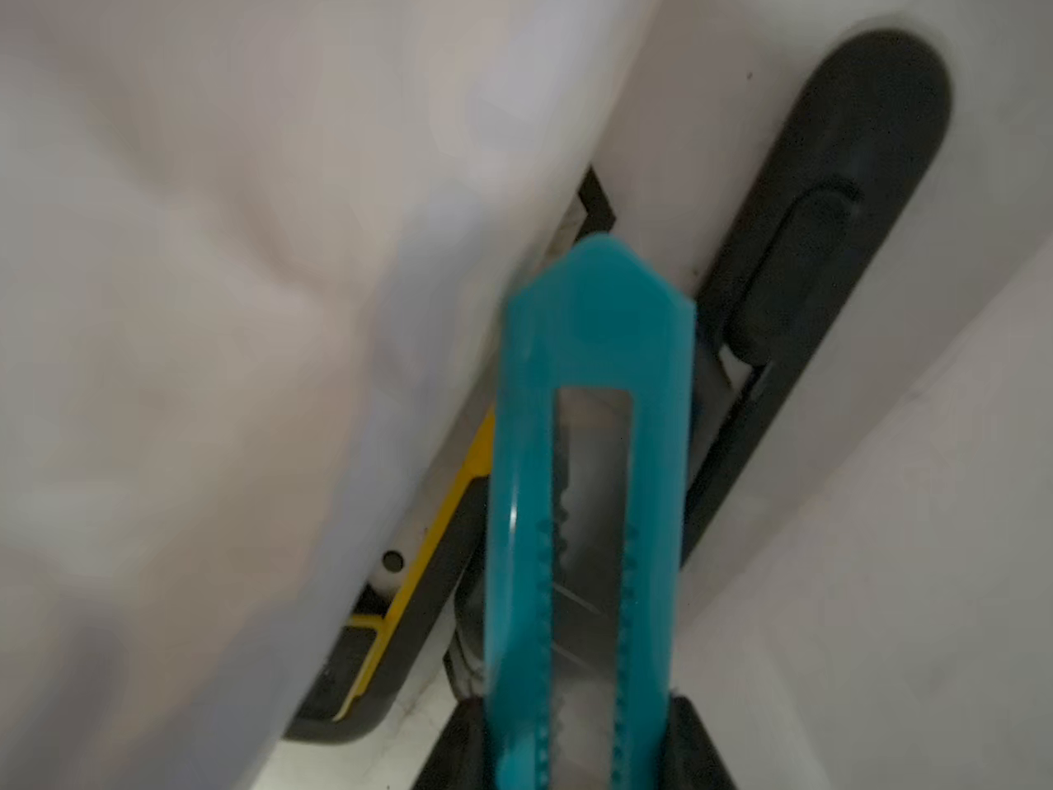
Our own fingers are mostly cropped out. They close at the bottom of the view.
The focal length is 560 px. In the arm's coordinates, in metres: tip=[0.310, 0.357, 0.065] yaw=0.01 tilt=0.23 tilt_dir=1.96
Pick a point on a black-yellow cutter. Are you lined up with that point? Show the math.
Black-yellow cutter: pixel (423, 608)
Going straight down, the gripper lands at: (566, 739)
Offset right in the image ≈ -0.039 m
Offset up in the image ≈ -0.005 m (as if seen from straight overhead; perspective puts the point's pixel above the landing spot)
Image right, in the arm's axes = (cos(yaw), sin(yaw)) = (cos(0.01), sin(0.01)) = (1.000, 0.010)
Image up, in the arm's axes = (-sin(yaw), cos(yaw)) = (-0.010, 1.000)
Move = offset right × image right + offset up × image up = -0.039 × (1.000, 0.010) + (-0.005) × (-0.010, 1.000) = (-0.039, -0.005) m
New position = tip + move = (0.310, 0.357) + (-0.039, -0.005) = (0.271, 0.352) m
Distance to move = √((-0.039)² + (-0.005)²) = 0.039 m
Lined up (within 0.02 m)? 0.039 ≥ 0.02, so no
